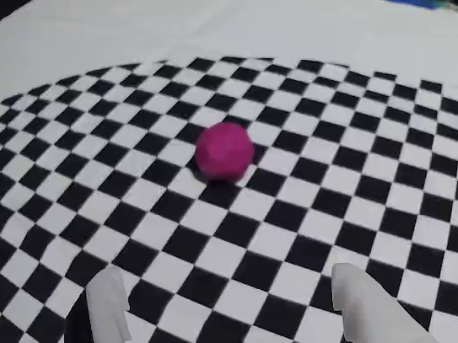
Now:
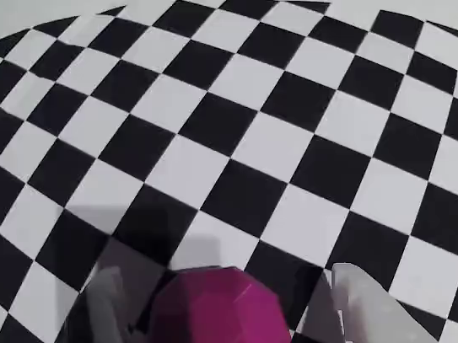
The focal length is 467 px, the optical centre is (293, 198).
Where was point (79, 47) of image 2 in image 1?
[147, 75]
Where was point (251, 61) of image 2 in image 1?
[236, 81]
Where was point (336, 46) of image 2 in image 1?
[277, 74]
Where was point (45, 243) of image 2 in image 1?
[137, 143]
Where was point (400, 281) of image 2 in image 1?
[305, 150]
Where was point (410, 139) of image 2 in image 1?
[311, 105]
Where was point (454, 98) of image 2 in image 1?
[336, 90]
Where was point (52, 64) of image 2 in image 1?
[132, 81]
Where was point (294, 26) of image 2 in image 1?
[257, 67]
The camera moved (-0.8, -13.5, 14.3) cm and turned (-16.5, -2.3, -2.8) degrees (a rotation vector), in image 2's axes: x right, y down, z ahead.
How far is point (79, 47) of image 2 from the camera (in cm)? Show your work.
Match in image 1: (147, 75)
Lens distortion: too large to triangulate
Depth by eye ≈ 16.3 cm
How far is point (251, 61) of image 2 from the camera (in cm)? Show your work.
Match in image 1: (236, 81)
Lens distortion: too large to triangulate
Depth by eye ≈ 16.3 cm
